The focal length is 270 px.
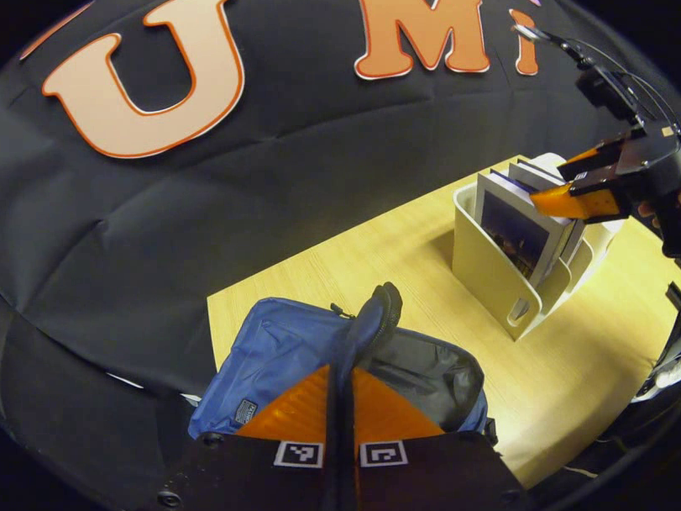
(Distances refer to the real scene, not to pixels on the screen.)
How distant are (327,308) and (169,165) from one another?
415 mm

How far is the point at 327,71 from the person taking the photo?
12.74 inches

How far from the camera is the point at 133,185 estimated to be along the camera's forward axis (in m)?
0.327

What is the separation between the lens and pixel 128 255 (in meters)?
0.392

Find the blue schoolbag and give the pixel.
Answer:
(281, 354)

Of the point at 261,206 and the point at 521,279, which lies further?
the point at 261,206

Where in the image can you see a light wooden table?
(592,354)

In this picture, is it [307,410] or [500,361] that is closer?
[307,410]

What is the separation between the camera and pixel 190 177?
374 millimetres

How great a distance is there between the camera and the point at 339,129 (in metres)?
0.425

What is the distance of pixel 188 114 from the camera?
29.2 centimetres

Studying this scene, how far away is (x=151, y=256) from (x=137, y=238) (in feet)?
0.183

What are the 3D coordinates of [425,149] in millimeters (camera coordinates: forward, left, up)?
(542, -193, 271)

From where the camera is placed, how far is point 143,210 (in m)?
0.365

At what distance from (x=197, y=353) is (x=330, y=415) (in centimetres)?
63.3

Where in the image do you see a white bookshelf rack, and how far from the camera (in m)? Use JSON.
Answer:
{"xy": [495, 278], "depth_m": 0.383}

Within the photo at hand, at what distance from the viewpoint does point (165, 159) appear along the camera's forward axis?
0.329 meters

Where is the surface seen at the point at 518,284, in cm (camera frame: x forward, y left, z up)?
(33.0, -26.2, -4.7)

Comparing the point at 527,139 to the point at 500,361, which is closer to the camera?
the point at 500,361
